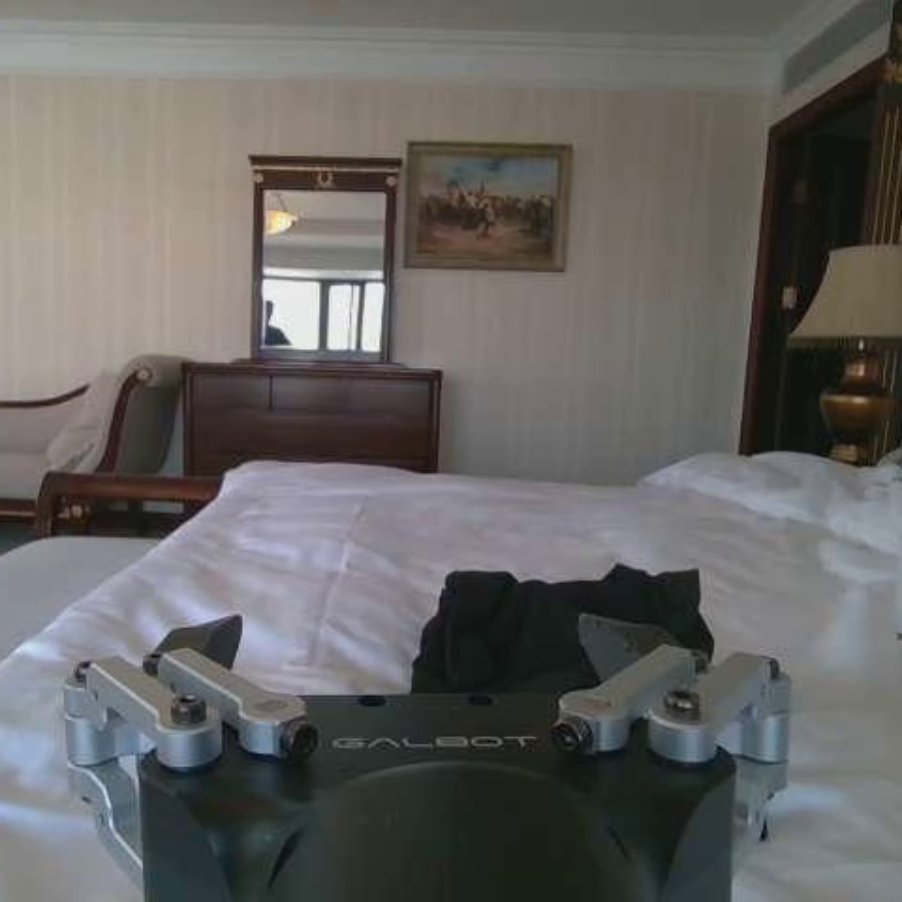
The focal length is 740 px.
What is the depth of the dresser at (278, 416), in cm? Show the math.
Real span ~ 111.5 cm
Edges: (185, 418), (439, 414)
Span in pixels = sqrt((439 - 185)**2 + (418 - 414)**2) = 254 px
Depth = focal length * real span / span in pixels = 740 * 111.5 / 254 = 324.8 cm
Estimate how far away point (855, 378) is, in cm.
238.3
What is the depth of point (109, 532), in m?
3.476
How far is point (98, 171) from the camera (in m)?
3.603
